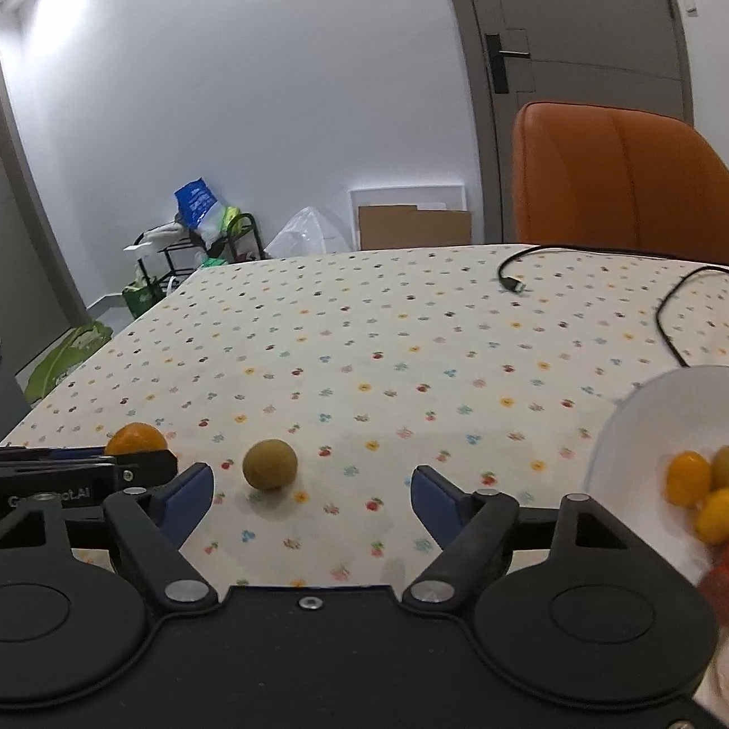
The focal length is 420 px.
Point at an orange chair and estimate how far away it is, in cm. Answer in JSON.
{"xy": [624, 179], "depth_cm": 41.5}
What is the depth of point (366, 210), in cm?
154.8
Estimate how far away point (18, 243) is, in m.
2.030
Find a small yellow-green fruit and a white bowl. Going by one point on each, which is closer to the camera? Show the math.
Small yellow-green fruit: at (270, 464), depth ≈ 20.2 cm
White bowl: at (636, 437), depth ≈ 14.2 cm
Compare the depths: 14.2 < 20.2
Answer: white bowl
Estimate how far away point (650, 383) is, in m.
0.151
